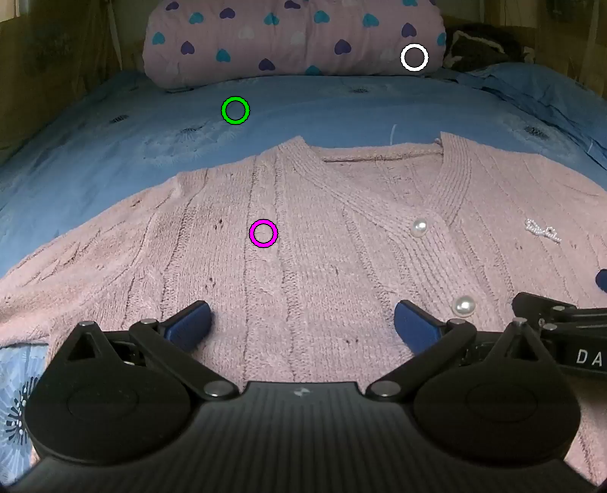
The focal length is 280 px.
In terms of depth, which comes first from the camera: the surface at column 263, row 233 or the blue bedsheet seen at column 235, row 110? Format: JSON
{"estimate": "surface at column 263, row 233"}

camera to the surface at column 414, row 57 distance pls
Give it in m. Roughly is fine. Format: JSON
{"estimate_m": 0.63}

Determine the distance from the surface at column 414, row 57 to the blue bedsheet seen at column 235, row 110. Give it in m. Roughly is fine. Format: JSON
{"estimate_m": 0.53}

